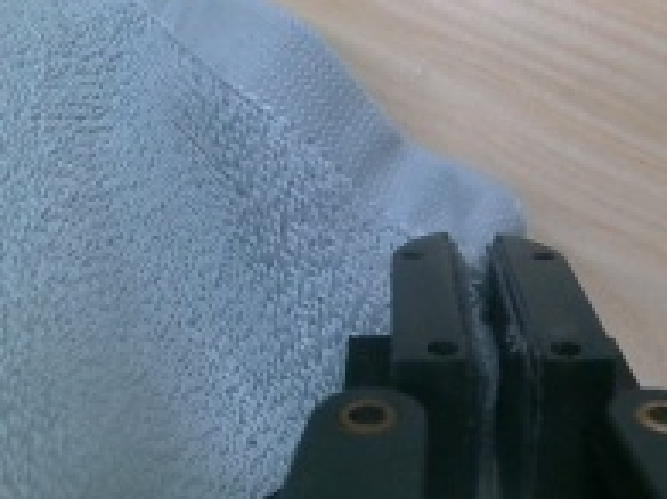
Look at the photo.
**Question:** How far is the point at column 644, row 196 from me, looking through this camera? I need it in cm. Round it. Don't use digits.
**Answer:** Twelve centimetres.

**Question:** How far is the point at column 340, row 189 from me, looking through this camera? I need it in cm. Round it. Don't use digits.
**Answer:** Thirteen centimetres.

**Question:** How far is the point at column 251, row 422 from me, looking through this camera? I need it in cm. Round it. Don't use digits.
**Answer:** Ten centimetres.

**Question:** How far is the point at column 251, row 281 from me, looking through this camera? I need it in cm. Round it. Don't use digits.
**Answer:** Twelve centimetres.

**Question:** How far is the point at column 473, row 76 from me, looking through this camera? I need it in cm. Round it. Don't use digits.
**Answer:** Fifteen centimetres.

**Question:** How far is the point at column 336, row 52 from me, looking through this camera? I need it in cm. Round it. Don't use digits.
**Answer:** Sixteen centimetres.

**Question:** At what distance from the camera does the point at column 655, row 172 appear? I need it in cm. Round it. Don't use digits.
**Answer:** Thirteen centimetres.

